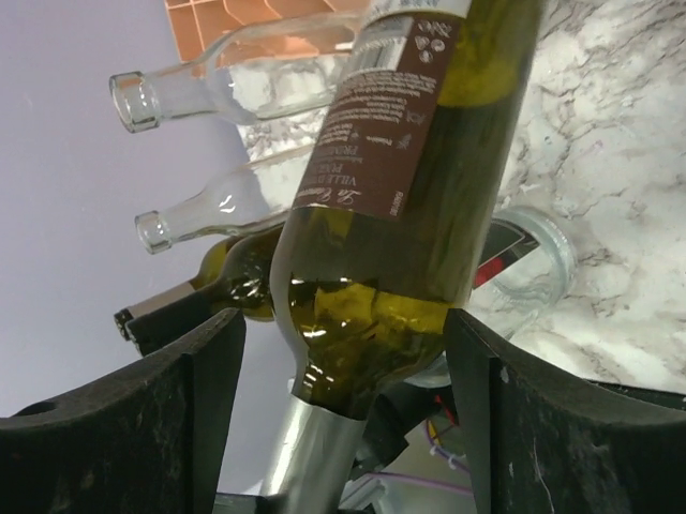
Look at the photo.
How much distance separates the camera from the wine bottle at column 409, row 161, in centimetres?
Approximately 14.2 centimetres

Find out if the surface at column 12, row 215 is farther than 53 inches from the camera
No

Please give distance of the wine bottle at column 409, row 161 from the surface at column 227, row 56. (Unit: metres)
Approximately 0.164 metres

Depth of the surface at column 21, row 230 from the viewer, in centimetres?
Approximately 65.0 centimetres

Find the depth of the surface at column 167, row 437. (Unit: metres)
Approximately 0.093 metres

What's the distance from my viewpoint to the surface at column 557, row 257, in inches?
Approximately 14.3 inches

